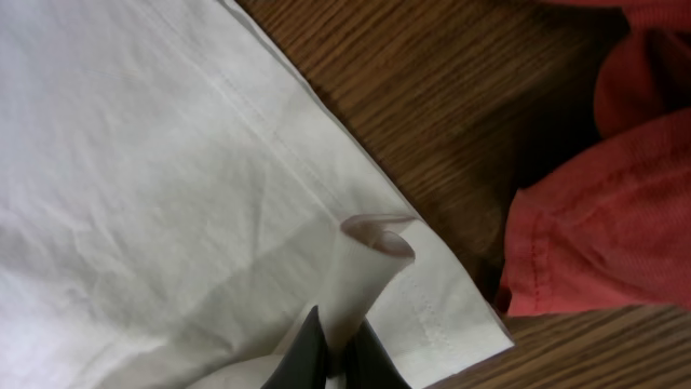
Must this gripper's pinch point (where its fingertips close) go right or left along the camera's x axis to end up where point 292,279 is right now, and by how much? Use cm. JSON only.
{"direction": "left", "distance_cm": 2.1}

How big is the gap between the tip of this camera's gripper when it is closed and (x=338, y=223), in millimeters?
48

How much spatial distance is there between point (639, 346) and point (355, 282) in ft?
0.375

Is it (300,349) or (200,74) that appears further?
(200,74)

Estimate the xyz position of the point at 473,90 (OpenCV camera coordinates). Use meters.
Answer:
(0.043, -0.034, 0.116)

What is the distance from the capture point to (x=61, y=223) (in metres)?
0.163

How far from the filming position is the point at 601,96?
0.101 meters

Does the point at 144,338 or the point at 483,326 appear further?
the point at 144,338

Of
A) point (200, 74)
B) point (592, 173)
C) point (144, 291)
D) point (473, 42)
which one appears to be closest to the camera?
point (592, 173)

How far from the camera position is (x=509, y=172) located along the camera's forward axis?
0.393 ft

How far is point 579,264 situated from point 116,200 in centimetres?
18.5

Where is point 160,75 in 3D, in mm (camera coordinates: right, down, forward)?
(-71, -46, 136)

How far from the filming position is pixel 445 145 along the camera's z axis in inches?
4.78

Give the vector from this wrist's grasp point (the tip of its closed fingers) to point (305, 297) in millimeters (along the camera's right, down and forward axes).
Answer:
(-16, 9, 53)

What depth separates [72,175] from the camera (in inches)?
6.12

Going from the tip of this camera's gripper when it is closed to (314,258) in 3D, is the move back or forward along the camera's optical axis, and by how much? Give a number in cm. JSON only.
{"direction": "forward", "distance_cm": 4.8}

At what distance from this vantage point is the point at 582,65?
0.108m

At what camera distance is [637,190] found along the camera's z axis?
0.280 ft

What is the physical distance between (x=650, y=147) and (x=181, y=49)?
0.490 feet

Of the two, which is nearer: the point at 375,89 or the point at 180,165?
the point at 375,89

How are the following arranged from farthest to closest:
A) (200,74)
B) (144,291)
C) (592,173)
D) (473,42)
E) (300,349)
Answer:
(144,291), (200,74), (473,42), (592,173), (300,349)

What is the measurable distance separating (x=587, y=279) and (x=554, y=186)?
0.049m

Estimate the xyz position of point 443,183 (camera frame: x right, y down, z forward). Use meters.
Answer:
(0.036, -0.004, 0.125)

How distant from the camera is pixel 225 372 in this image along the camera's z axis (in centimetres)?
16.5

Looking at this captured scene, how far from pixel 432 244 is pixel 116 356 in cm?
16.9

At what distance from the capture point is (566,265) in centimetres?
11.8

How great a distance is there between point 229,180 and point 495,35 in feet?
0.357
